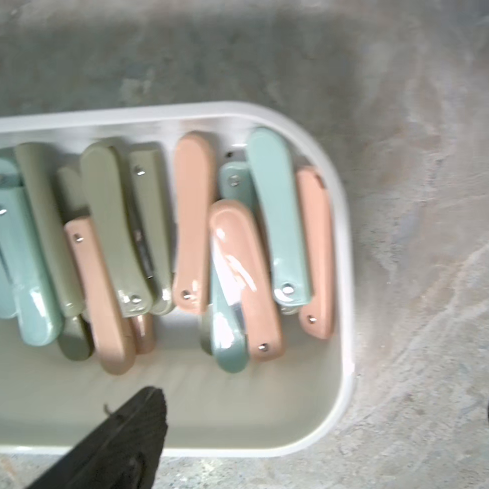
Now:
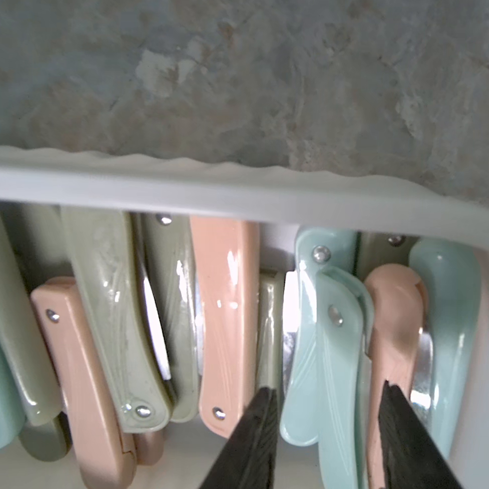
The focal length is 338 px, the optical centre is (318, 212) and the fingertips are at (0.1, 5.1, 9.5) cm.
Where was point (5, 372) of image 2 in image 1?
[50, 284]
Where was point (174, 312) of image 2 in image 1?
[151, 236]
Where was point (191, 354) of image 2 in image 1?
[165, 263]
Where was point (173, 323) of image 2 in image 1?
[151, 244]
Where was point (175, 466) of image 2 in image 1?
[164, 358]
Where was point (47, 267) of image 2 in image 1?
[74, 211]
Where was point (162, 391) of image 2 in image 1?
[147, 285]
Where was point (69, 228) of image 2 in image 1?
[86, 177]
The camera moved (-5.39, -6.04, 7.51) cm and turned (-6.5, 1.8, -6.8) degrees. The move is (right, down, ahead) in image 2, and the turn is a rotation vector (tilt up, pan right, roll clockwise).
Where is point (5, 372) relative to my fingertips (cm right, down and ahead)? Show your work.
In image 1: (50, 284)
Lens distortion: small
Corrected for the turn = (50, 284) rotated by (6.5, -1.8, 6.8) degrees = (31, 213)
Parallax in y = 213 − 372 = -159 px
Pixels from centre = 213 − 212 = 1 px
Depth = (focal length × move down − pixels from centre × move ahead) / parallax = (338 × (-6.04) − 1 × 7.51) / (-159) = (-2041.52 − 7.51) / (-159) = -2049.03 / (-159) = 12.9 cm
Right of the camera ≈ -12.0 cm
Down from the camera ≈ 5.7 cm
Offset = (right, down, depth) − fingertips = (-12.0, 5.7, 12.9) − (0.1, 5.1, 9.5) = (-12.1, 0.6, 3.4) cm
Between the fingers? no
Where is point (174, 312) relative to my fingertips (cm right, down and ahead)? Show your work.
In image 1: (151, 236)
Lens distortion: small
Corrected for the turn = (151, 236) rotated by (6.5, -1.8, 6.8) degrees = (138, 177)
Parallax in y = 177 − 312 = -135 px
Pixels from centre = 177 − 212 = -35 px
Depth = (focal length × move down − pixels from centre × move ahead) / parallax = (338 × (-6.04) − (-35) × 7.51) / (-135) = (-2041.52 − (-262.85)) / (-135) = -1778.67 / (-135) = 13.2 cm
Right of the camera ≈ -5.6 cm
Down from the camera ≈ 3.7 cm
Offset = (right, down, depth) − fingertips = (-5.6, 3.7, 13.2) − (0.1, 5.1, 9.5) = (-5.7, -1.4, 3.7) cm
Between the fingers? no
